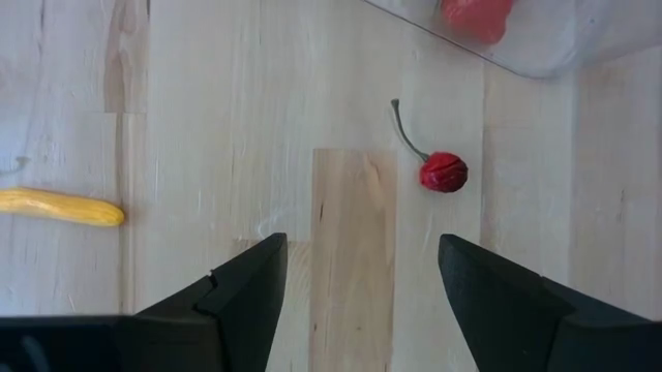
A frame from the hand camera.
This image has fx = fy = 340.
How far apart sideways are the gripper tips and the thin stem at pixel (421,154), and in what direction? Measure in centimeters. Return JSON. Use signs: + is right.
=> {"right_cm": 3.4}
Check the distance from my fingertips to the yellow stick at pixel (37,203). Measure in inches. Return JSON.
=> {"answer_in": 6.6}
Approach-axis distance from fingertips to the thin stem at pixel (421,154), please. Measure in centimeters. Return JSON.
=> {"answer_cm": 6.9}
